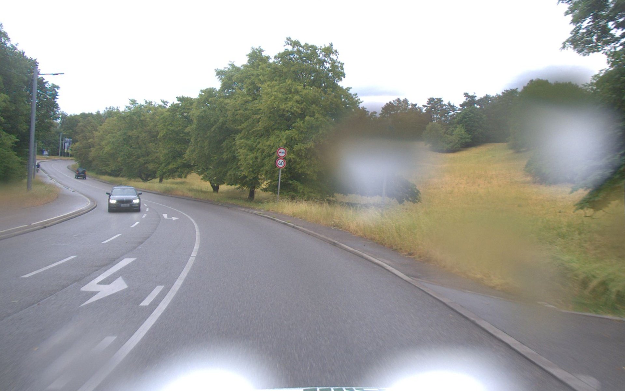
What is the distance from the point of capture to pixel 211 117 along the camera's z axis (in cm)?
4542

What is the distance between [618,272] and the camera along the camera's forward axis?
7544 mm

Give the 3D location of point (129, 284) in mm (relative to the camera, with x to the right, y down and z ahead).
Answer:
(-3109, 1460, 8692)

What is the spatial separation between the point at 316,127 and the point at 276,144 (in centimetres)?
292

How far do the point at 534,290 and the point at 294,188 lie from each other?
27608mm

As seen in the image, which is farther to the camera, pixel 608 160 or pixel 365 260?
pixel 608 160

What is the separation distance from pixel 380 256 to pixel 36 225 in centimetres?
1551

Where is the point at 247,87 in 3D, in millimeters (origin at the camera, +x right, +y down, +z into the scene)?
(-5926, -8455, 44413)

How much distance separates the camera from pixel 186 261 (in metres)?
11.5

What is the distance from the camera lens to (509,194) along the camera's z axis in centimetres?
4961

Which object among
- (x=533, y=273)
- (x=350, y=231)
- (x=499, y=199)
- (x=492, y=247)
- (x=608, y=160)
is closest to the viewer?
(x=533, y=273)

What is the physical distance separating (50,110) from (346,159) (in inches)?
1723

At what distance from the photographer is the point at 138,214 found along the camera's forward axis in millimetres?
29170

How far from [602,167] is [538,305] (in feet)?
24.3

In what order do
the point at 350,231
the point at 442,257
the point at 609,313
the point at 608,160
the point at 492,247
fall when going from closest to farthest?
1. the point at 609,313
2. the point at 492,247
3. the point at 442,257
4. the point at 608,160
5. the point at 350,231

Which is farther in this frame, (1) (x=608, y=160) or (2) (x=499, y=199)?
(2) (x=499, y=199)

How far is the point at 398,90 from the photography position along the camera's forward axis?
16362 mm

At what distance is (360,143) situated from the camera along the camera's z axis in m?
36.3

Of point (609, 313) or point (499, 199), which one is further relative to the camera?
point (499, 199)

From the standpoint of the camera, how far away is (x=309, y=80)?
38.4m

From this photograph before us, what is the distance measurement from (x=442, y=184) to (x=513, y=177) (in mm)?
11074

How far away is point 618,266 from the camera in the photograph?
299 inches

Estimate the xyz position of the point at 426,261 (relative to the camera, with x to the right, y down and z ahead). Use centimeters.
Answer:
(245, 148, 1180)
